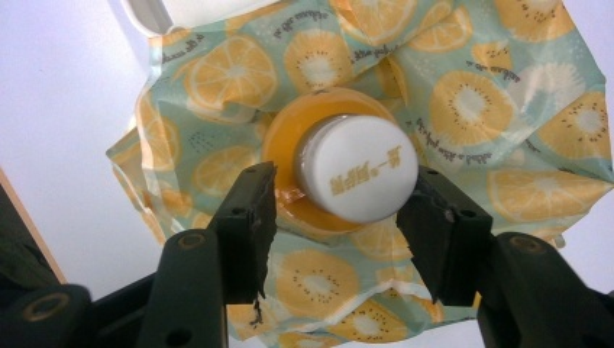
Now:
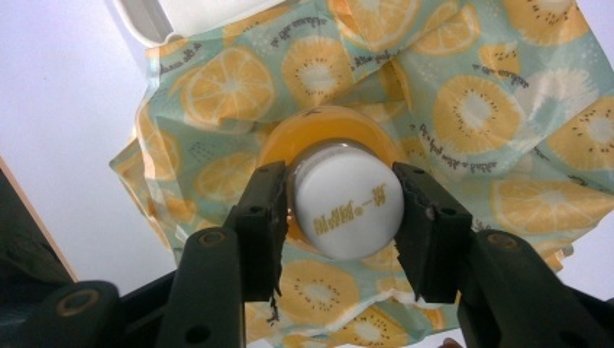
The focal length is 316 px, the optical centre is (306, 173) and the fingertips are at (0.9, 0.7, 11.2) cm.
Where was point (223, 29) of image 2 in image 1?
[226, 22]
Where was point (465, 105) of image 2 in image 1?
[460, 98]
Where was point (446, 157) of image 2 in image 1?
[443, 150]
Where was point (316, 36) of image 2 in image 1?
[317, 30]
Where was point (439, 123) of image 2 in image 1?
[435, 117]
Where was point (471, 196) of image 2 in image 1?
[468, 185]
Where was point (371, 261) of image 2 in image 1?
[371, 250]
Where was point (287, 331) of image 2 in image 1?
[283, 327]
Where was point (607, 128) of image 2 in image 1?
[594, 120]
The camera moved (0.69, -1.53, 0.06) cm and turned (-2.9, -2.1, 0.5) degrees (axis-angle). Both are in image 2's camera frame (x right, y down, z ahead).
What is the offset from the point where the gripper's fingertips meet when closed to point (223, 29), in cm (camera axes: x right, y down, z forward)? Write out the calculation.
Match in image 1: (226, 22)
Lens distortion: small
With the camera's turn undone = (226, 22) rotated by (2.9, 2.1, -0.5) degrees = (235, 4)
Parallax in y = 4 - 29 = -25 px
Pixels from centre = 4 - 173 = -169 px
Depth = (focal length * move down - pixels from centre * move ahead) / parallax = (316 * (-1.53) - (-169) * 0.06) / (-25) = (-483.48 - (-10.14)) / (-25) = -473.34 / (-25) = 18.9 cm
Right of the camera = (x - centre x) * depth / focal length = (223 - 306) * 18.9 / 316 = -5.0 cm
Down from the camera = (y - centre y) * depth / focal length = (29 - 173) * 18.9 / 316 = -8.6 cm
From the fingertips = (right, down, depth) - fingertips = (-5.0, -8.6, 18.9) - (0.9, 0.7, 11.2) = (-5.9, -9.3, 7.7) cm
Is that point where the fingertips would close? no
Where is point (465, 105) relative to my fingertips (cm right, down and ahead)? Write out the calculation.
Match in image 1: (460, 98)
Lens distortion: small
With the camera's turn undone = (460, 98) rotated by (2.9, 2.1, -0.5) degrees = (476, 78)
Parallax in y = 78 - 105 = -27 px
Pixels from centre = 78 - 173 = -95 px
Depth = (focal length * move down - pixels from centre * move ahead) / parallax = (316 * (-1.53) - (-95) * 0.06) / (-27) = (-483.48 - (-5.7)) / (-27) = -477.78 / (-27) = 17.7 cm
Right of the camera = (x - centre x) * depth / focal length = (465 - 306) * 17.7 / 316 = 8.9 cm
Down from the camera = (y - centre y) * depth / focal length = (105 - 173) * 17.7 / 316 = -3.8 cm
From the fingertips = (right, down, depth) - fingertips = (8.9, -3.8, 17.7) - (0.9, 0.7, 11.2) = (8.0, -4.5, 6.5) cm
Is that point where the fingertips would close? no
